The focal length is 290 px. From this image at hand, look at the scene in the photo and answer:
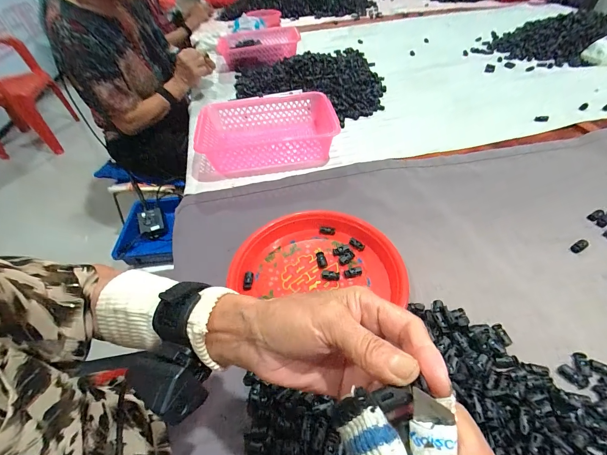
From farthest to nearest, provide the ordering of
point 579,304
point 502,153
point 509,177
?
point 502,153 → point 509,177 → point 579,304

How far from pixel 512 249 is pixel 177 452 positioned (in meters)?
0.546

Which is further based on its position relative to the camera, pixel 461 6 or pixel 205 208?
pixel 461 6

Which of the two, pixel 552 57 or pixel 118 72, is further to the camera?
pixel 552 57

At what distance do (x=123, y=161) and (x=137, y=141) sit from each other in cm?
18.2

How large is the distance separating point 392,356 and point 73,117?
2423 millimetres

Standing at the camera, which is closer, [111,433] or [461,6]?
[111,433]

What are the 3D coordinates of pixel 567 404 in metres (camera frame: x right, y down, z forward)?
(0.289, 0.194, 0.319)

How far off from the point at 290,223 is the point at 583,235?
1.597 ft

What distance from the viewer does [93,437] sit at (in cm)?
25.3

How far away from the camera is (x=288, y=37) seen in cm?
107.2

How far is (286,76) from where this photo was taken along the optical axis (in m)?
0.951

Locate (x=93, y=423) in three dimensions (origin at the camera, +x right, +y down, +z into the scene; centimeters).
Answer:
(-18.4, 17.1, 25.6)

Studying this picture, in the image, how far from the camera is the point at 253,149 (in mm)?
610

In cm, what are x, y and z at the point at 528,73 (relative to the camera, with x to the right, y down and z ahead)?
(69.9, -48.0, 90.8)

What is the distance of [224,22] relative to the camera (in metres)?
1.589

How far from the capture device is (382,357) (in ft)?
0.513

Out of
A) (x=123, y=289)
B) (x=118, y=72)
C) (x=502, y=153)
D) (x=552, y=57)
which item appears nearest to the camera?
(x=123, y=289)

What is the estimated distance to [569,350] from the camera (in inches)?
14.17

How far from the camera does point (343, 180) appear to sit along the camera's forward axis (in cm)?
62.0

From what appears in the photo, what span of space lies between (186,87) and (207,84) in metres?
0.142

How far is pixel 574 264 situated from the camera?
454 mm

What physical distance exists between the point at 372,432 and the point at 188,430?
0.284 metres
